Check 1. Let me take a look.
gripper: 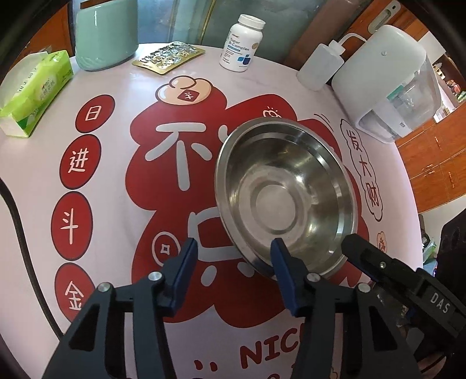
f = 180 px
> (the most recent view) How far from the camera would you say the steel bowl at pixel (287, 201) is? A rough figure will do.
approx. 19 cm
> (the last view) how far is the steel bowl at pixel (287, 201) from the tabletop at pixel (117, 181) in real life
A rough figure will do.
approx. 18 cm
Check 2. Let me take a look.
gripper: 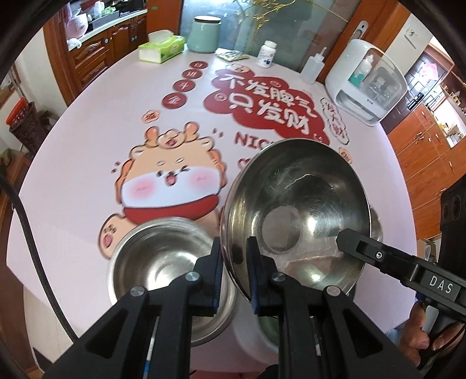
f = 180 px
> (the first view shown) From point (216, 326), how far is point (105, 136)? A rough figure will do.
approx. 22 cm
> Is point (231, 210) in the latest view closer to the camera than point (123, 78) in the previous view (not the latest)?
yep
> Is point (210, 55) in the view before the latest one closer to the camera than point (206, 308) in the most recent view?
nope
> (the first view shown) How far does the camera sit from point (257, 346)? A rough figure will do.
approx. 13 cm
